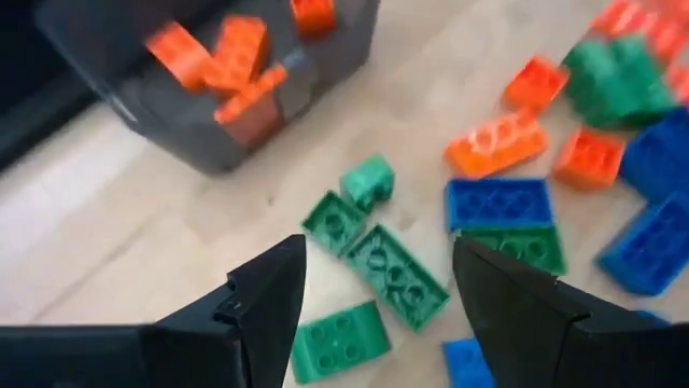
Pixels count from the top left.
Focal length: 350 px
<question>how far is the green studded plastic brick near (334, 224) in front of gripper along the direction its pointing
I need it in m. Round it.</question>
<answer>0.12 meters</answer>
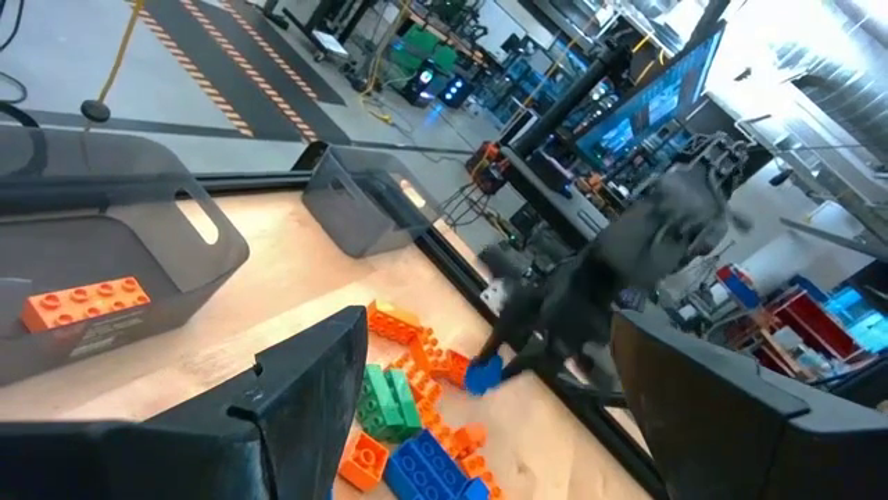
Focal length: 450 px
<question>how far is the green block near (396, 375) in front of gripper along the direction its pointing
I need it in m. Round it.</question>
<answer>0.29 meters</answer>
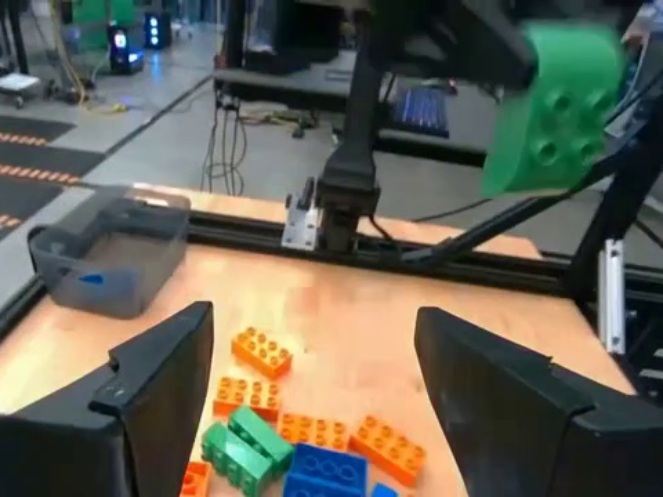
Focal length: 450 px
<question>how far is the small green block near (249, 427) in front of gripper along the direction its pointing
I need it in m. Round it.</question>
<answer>0.23 meters</answer>
